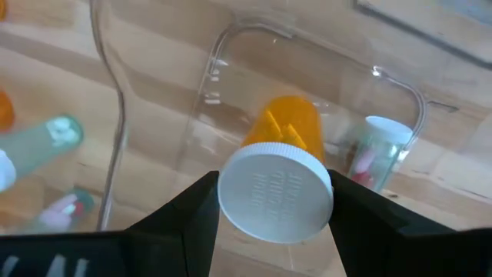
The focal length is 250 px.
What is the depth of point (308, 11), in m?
0.145
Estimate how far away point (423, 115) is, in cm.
16.7
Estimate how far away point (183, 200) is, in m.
0.076
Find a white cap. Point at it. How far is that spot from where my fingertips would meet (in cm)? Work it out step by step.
Where the fingertips would meet: at (274, 180), depth ≈ 10.9 cm
White cap: at (275, 192), depth ≈ 8.7 cm
Ahead = object depth − fingertip depth = 8.7 − 10.9 = -2.2 cm
Right of the fingertips ≈ -0.2 cm
Down from the fingertips ≈ 0.1 cm
Straight-line distance = √(ahead² + right² + down²) = √((-2.2)² + (-0.2)² + 0.1²) = 2.2 cm
